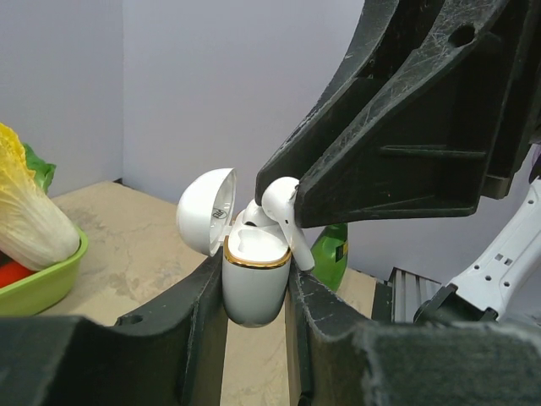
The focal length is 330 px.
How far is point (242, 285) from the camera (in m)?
0.101
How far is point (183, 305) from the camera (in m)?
0.084
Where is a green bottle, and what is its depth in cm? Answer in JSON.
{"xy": [330, 249], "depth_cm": 52.8}
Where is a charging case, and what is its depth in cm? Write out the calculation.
Location: (256, 262)
Endpoints: (199, 177), (278, 312)
Apparent size = sqrt((278 - 199)**2 + (312 - 177)**2) = 156 px
Actual size ~ 5.1 cm
Depth = focal length * actual size / apparent size = 330 * 5.1 / 156 = 10.8 cm
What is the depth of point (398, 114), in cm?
11.0
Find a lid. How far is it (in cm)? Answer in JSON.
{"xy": [207, 200], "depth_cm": 10.0}
